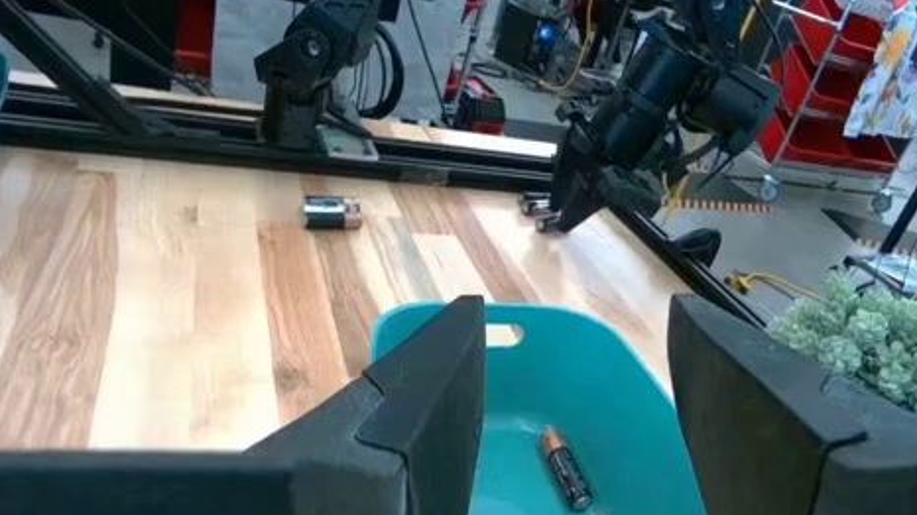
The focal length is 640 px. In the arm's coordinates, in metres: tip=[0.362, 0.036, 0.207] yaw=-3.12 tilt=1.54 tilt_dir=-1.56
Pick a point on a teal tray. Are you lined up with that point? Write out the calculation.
Teal tray: at (571, 382)
Spot straight below the gripper: below the image
Gap right in the image ≈ 0.067 m
Gap up in the image ≈ 0.219 m
Image right, in the arm's axes = (cos(yaw), sin(yaw)) = (cos(-3.12), sin(-3.12)) = (-1.000, -0.022)
Image up, in the arm's axes = (-sin(yaw), cos(yaw)) = (0.022, -1.000)
Move = gap right × image right + gap up × image up = 0.067 × (-1.000, -0.022) + 0.219 × (0.022, -1.000) = (-0.062, -0.220) m
Target = tip + move = (0.362, 0.036) + (-0.062, -0.220) = (0.300, -0.184) m
Length of the move = √((-0.062)² + (-0.220)²) = 0.229 m
Lined up (within 0.02 m)? 0.229 ≥ 0.02, so no
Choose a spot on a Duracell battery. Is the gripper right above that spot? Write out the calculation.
Duracell battery: at (557, 457)
Spot straight below the gripper: below the image
Gap right in the image ≈ 0.064 m
Gap up in the image ≈ 0.188 m
Image right, in the arm's axes = (cos(yaw), sin(yaw)) = (cos(-3.12), sin(-3.12)) = (-1.000, -0.022)
Image up, in the arm's axes = (-sin(yaw), cos(yaw)) = (0.022, -1.000)
Move = gap right × image right + gap up × image up = 0.064 × (-1.000, -0.022) + 0.188 × (0.022, -1.000) = (-0.060, -0.189) m
Target = tip + move = (0.362, 0.036) + (-0.060, -0.189) = (0.302, -0.153) m
Length of the move = √((-0.060)² + (-0.189)²) = 0.198 m
Lined up (within 0.02 m)? 0.198 ≥ 0.02, so no
